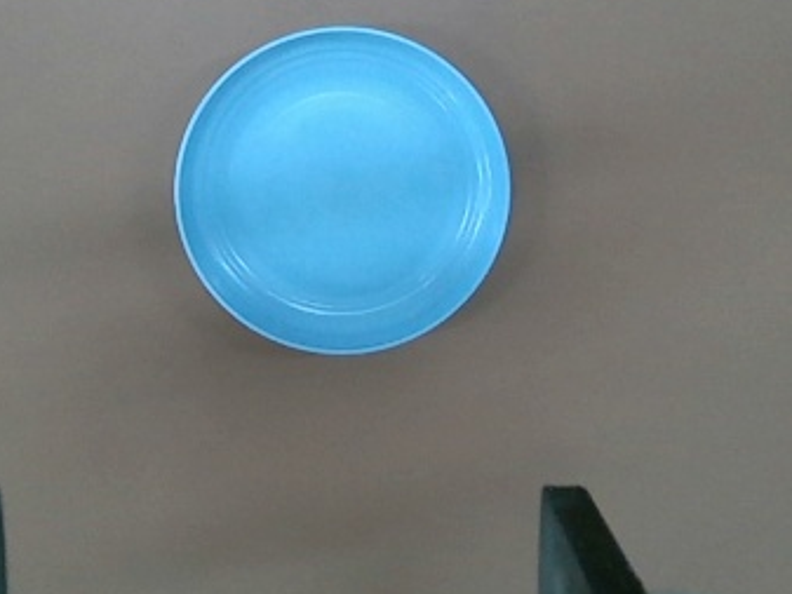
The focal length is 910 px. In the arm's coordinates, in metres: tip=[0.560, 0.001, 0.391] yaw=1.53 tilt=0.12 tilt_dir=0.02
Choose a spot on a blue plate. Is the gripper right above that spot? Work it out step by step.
Blue plate: pixel (341, 186)
Spot straight below the gripper: (309, 133)
Gap right in the picture ~ 0.018 m
Gap up in the picture ~ -0.033 m
Picture right, in the arm's axes = (cos(yaw), sin(yaw)) = (cos(1.53), sin(1.53)) = (0.041, 0.999)
Picture up, in the arm's axes = (-sin(yaw), cos(yaw)) = (-0.999, 0.041)
Move = gap right * picture right + gap up * picture up = 0.018 * (0.041, 0.999) + (-0.033) * (-0.999, 0.041) = (0.034, 0.017) m
New position = tip + move = (0.560, 0.001) + (0.034, 0.017) = (0.594, 0.018) m
Distance to move = sqrt(0.034**2 + 0.017**2) = 0.038 m
Lined up (within 0.02 m)? 0.038 >= 0.02, so no
